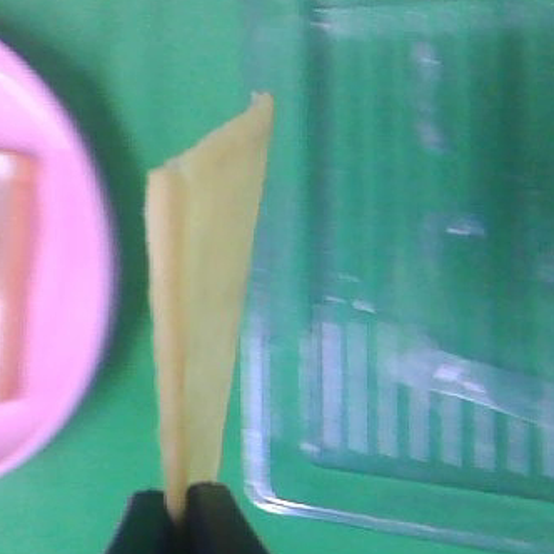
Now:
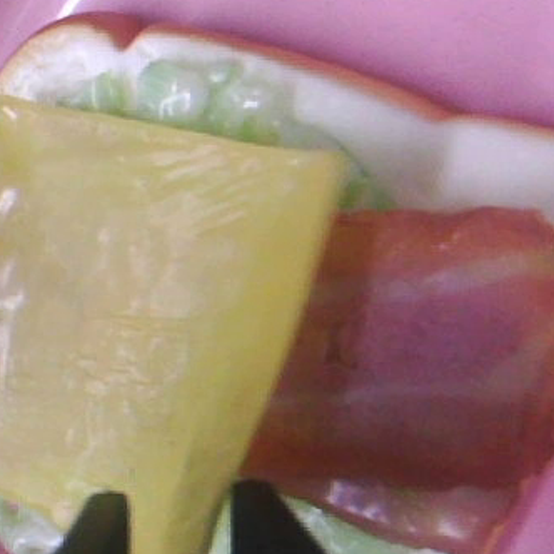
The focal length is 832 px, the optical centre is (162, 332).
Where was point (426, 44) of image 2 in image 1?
out of view
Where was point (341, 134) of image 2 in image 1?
out of view
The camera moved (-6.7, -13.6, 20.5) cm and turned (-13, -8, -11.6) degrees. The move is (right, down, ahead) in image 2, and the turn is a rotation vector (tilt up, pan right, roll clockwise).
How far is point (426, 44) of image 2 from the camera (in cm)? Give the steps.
In image 1: out of view, so can't triangulate
Depth by eye ~ 14.8 cm
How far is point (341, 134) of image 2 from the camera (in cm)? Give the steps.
In image 1: out of view, so can't triangulate
Depth by eye ~ 13.8 cm
